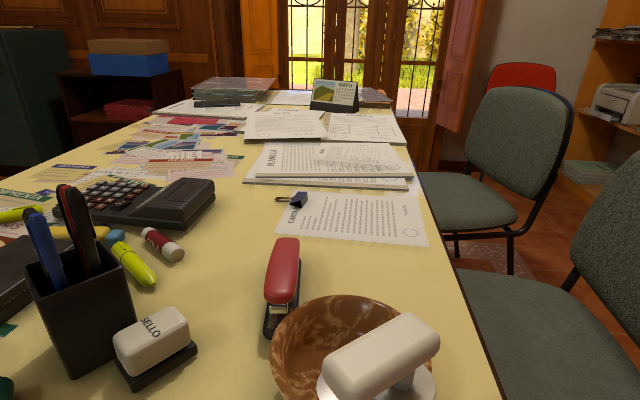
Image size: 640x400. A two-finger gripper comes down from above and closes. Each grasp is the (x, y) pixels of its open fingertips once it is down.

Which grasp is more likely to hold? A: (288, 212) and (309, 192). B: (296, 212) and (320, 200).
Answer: A

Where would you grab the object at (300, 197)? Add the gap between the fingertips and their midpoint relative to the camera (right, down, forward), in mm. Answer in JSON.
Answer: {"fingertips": [[288, 199], [311, 204]], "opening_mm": 42, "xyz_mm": [-32, 3, 578]}

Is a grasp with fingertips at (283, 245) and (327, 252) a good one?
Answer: No

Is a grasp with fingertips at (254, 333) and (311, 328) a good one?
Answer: No

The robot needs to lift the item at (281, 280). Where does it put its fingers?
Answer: [[260, 279], [309, 280]]

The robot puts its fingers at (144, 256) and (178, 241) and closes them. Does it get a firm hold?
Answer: Yes

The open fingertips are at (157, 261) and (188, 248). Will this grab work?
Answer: Yes

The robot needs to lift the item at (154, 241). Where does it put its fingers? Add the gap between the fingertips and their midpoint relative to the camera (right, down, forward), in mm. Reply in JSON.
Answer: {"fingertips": [[146, 254], [175, 241]], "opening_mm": 39, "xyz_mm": [-199, 60, 452]}

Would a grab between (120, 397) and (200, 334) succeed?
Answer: Yes

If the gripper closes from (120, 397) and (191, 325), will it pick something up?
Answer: Yes

